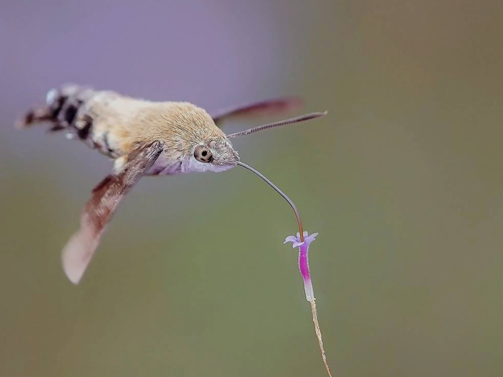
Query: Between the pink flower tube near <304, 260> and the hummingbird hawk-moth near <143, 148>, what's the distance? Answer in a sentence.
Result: The distance is about 29mm.
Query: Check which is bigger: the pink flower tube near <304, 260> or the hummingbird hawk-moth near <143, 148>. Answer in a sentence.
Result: The hummingbird hawk-moth wins.
